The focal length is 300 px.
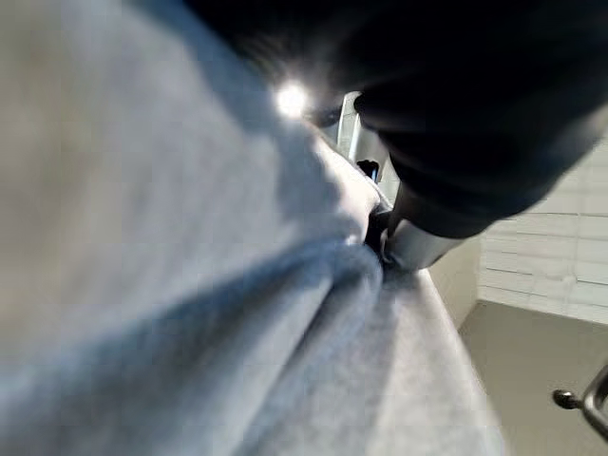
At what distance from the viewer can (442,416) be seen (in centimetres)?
7.8

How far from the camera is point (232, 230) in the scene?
83 mm

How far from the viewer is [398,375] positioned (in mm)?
84

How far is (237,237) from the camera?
8.3 centimetres

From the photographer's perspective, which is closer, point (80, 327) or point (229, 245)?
point (80, 327)

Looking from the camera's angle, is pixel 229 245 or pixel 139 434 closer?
pixel 139 434

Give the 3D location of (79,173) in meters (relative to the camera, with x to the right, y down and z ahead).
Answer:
(-0.051, -0.016, 0.066)

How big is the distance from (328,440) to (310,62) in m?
0.086

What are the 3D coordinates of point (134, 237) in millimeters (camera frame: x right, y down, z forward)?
(-44, -2, 75)

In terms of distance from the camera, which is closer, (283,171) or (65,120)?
(65,120)

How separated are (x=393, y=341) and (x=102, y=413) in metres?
0.073

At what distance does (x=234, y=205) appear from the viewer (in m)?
0.083

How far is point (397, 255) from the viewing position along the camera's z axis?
10.1cm

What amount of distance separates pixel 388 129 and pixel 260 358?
6.3 centimetres

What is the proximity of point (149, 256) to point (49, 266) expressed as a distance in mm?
19

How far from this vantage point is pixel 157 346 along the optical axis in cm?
6.9

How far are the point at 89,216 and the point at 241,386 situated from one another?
5.3 centimetres

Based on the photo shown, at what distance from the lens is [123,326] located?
0.066 metres

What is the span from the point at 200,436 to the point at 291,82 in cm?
7.9

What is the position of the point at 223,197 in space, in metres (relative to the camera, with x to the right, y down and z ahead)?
(-0.024, -0.013, 0.082)

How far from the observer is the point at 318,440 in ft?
0.236
